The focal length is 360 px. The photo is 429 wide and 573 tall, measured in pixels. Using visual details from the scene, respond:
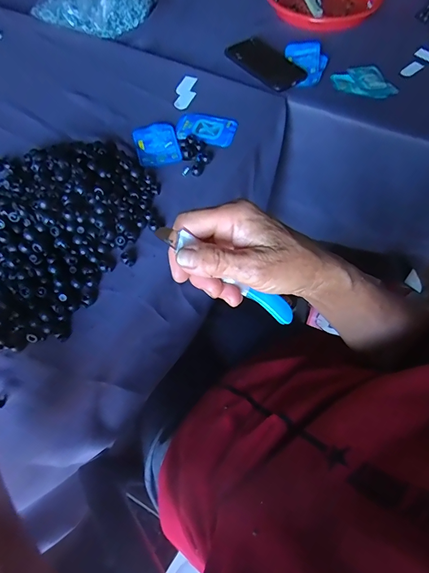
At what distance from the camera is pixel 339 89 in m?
0.695

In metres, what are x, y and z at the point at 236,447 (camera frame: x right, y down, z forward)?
(0.019, 0.142, 0.296)

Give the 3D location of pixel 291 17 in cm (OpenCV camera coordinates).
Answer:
(16.5, -54.2, 81.9)

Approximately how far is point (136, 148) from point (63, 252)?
0.231m

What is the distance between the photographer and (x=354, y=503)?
185 mm

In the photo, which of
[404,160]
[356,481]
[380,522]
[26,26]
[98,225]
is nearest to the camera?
[380,522]

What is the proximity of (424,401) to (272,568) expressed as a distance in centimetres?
14.0

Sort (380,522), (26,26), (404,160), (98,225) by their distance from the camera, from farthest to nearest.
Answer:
(26,26)
(404,160)
(98,225)
(380,522)

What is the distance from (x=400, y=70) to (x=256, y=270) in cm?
74.7

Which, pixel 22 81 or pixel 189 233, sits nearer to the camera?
pixel 189 233

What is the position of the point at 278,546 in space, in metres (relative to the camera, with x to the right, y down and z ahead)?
(0.037, 0.153, 0.187)

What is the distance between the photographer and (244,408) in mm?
344

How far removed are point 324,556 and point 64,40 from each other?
0.928 m

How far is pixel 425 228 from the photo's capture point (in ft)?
2.340

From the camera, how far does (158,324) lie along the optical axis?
1.720 feet

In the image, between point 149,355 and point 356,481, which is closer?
point 356,481

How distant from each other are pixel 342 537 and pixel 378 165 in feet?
2.142

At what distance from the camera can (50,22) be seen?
845 mm

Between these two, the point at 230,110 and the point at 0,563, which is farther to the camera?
the point at 230,110

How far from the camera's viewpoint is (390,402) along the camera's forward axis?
23.0 cm

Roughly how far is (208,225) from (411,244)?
0.656 metres

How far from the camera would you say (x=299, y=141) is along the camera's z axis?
71.5 centimetres

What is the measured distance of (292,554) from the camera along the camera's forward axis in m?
0.178
